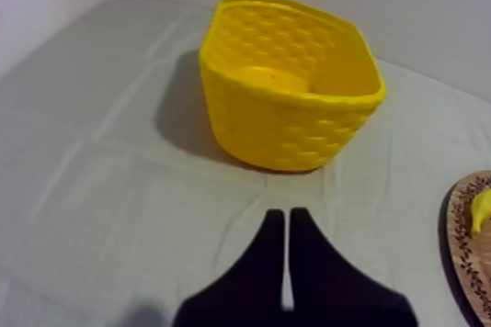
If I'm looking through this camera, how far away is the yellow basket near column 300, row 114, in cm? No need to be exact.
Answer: 31
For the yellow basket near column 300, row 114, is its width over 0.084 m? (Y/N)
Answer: Y
